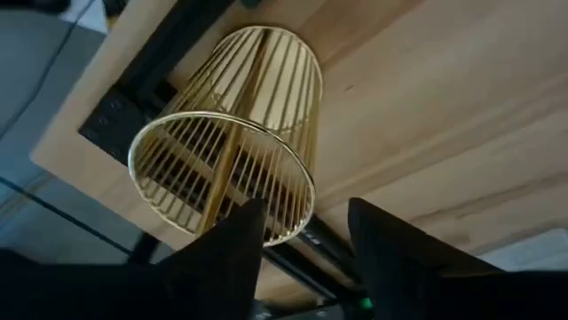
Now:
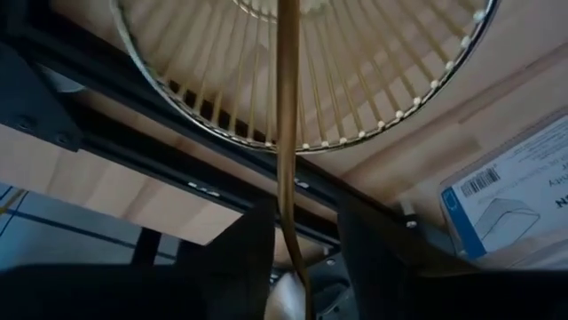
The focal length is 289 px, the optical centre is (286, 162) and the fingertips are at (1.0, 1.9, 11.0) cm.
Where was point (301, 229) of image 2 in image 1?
[301, 276]
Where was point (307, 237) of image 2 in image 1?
[305, 284]
